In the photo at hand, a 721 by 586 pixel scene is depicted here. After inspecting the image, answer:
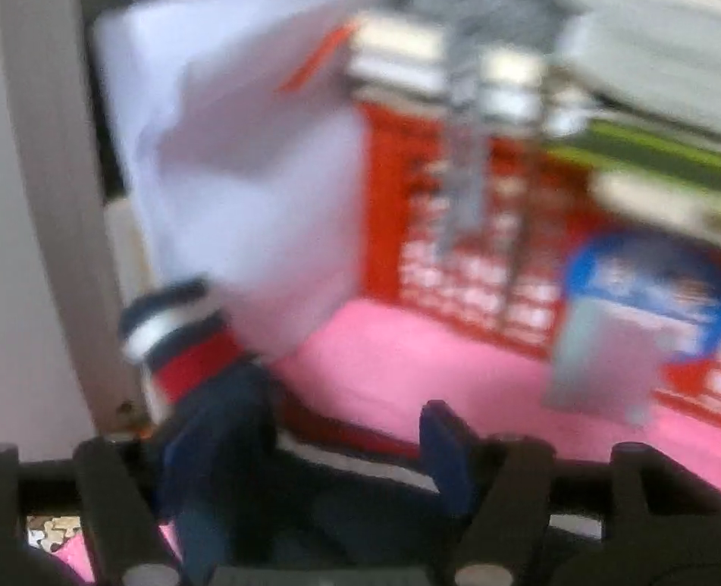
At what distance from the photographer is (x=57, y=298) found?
202 millimetres

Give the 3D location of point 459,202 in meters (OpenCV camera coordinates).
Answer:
(0.061, -0.055, 0.338)

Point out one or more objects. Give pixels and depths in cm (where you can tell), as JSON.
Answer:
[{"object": "round blue label", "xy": [650, 288], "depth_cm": 30.1}, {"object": "striped cuff", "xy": [186, 338]}]

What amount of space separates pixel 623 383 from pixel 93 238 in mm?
284

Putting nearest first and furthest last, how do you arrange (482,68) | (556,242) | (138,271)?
1. (138,271)
2. (482,68)
3. (556,242)

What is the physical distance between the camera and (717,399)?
288 millimetres

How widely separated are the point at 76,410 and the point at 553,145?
0.255 m

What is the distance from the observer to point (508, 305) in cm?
35.2

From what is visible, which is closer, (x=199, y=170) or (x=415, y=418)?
(x=199, y=170)

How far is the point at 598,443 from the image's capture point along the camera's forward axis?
0.267 metres

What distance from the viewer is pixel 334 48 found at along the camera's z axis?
0.287 metres

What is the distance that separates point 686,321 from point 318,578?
30.3cm

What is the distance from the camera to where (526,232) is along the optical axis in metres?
0.332

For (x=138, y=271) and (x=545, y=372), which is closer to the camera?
(x=138, y=271)

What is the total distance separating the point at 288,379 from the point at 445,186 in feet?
0.482

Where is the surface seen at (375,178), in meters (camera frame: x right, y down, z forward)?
(0.010, -0.072, 0.351)

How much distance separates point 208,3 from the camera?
0.222m

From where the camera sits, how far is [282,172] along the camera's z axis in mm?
288
